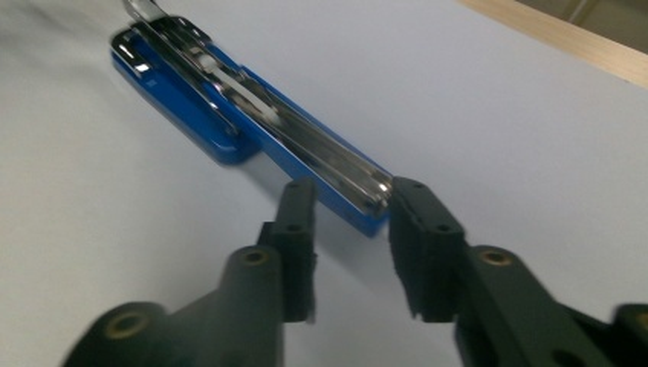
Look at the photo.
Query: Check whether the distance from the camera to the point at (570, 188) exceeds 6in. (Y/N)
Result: Y
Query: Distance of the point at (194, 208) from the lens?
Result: around 6.4in
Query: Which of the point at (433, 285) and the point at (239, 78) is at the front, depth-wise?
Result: the point at (433, 285)
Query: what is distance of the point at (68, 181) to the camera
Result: around 6.5in
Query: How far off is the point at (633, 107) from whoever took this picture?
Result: around 9.0in
